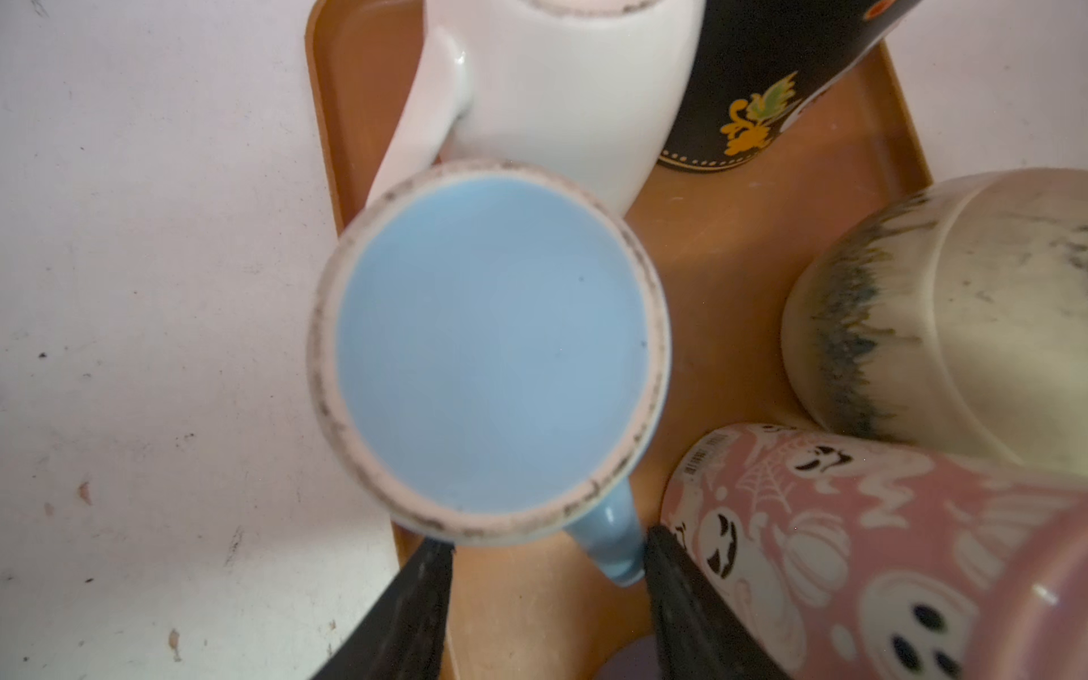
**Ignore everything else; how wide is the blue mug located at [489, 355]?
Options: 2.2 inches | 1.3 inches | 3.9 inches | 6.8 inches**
2.2 inches

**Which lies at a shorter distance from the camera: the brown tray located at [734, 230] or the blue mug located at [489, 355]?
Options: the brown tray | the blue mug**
the blue mug

